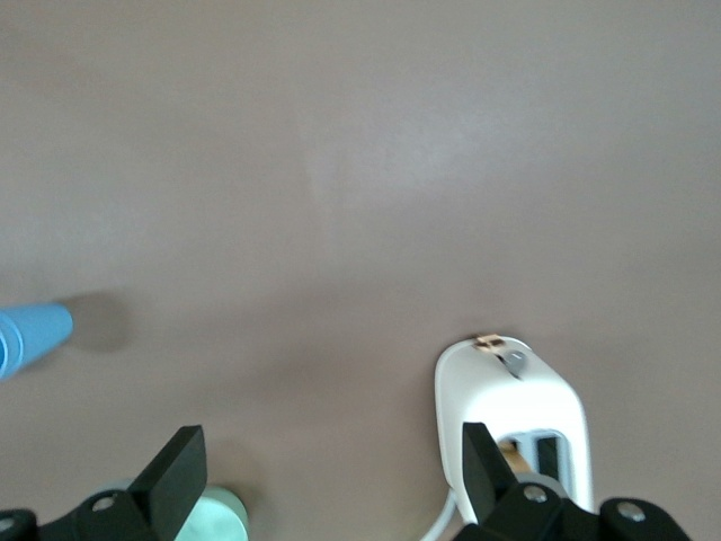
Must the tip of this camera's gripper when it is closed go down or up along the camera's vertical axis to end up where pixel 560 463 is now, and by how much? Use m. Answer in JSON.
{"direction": "down", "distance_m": 0.146}

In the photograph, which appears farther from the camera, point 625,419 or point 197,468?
point 625,419

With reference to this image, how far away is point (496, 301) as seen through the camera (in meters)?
0.596

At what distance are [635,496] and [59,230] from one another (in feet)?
2.965

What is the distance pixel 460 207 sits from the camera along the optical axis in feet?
1.896

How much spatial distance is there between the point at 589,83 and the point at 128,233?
2.092 feet

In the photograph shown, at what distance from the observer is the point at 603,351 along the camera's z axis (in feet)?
1.980

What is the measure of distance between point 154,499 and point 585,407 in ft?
2.091

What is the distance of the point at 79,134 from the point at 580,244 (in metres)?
0.682

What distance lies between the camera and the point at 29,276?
59.8 cm

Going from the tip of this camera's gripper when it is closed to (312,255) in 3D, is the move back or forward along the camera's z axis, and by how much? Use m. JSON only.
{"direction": "forward", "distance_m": 0.426}

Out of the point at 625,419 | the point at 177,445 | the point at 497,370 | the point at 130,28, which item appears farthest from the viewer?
the point at 625,419

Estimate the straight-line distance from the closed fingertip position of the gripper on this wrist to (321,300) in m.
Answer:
0.438

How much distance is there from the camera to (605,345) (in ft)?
1.976

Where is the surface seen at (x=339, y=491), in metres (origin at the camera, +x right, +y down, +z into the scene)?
(-0.035, 0.324, 0.640)

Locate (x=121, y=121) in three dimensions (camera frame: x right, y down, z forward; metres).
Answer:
(-0.318, -0.198, 0.567)

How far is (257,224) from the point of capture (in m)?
0.584

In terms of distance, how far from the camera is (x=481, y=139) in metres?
0.565

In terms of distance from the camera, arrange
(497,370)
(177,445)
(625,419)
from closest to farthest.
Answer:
(177,445) < (497,370) < (625,419)

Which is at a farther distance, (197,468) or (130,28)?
(130,28)

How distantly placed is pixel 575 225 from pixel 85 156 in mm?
659

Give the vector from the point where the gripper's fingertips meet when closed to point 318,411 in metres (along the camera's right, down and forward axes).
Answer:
(-0.054, 0.140, 0.459)

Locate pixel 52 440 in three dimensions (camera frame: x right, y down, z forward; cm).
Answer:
(-45.7, 24.7, 63.4)

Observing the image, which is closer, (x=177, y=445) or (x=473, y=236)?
(x=177, y=445)

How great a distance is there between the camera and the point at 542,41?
1.793 ft

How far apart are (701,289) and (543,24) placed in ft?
1.350

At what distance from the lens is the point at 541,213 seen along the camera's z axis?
0.578m
